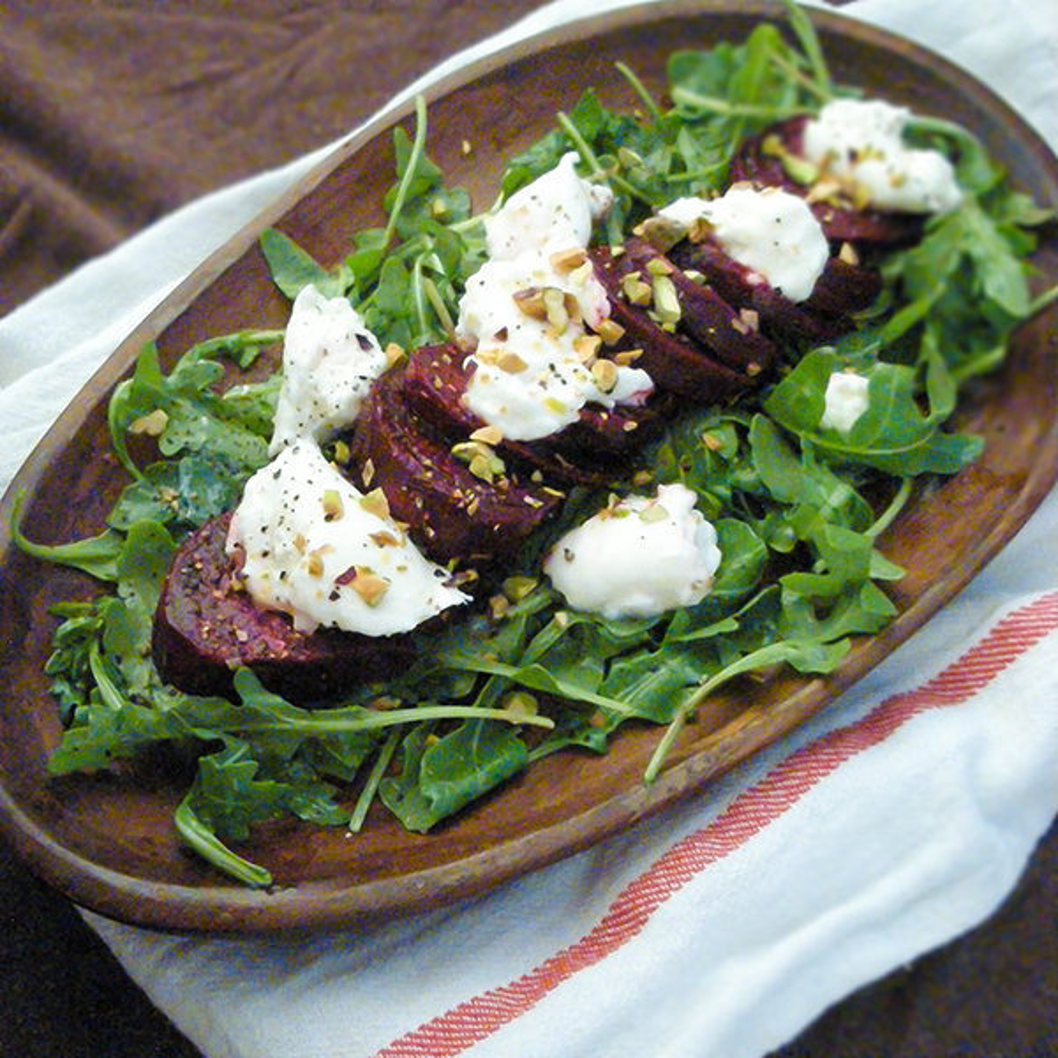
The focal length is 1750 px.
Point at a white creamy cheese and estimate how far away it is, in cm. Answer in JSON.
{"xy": [538, 337], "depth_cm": 39.9}
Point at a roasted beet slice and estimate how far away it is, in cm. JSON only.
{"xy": [552, 454], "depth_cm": 40.4}
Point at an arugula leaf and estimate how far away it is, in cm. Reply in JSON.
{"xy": [450, 771], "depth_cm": 41.4}
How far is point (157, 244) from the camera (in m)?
0.521
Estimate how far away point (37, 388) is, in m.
0.477
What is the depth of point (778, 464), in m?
0.420
